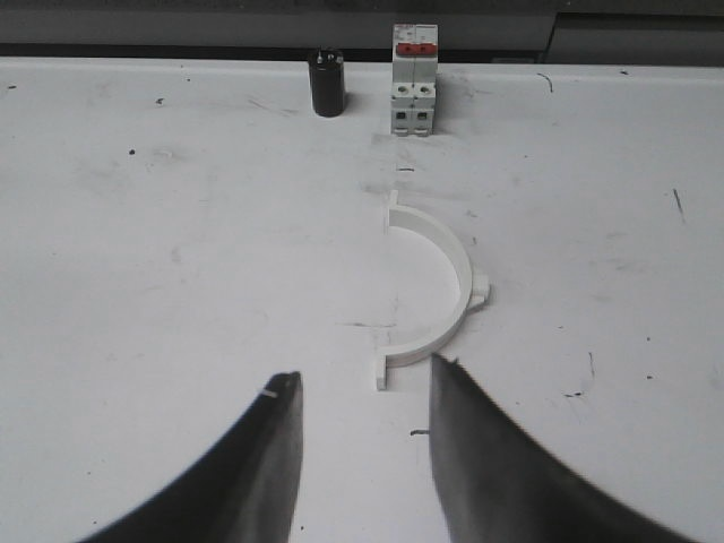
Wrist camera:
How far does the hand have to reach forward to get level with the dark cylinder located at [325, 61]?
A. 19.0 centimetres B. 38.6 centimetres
B
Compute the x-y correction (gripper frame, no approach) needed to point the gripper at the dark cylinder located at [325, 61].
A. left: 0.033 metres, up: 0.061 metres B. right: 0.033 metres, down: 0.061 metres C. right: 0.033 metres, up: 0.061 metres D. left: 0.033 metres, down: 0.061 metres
A
